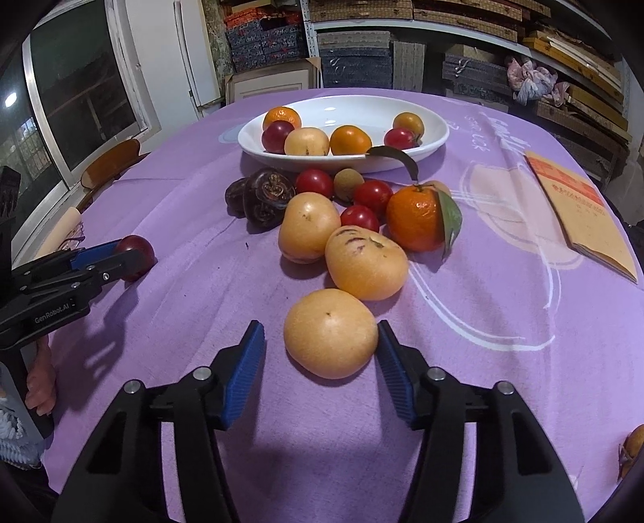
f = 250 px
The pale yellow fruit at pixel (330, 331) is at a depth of four inches.
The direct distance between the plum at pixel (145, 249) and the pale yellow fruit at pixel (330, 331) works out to seven inches.
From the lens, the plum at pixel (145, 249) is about seven inches away.
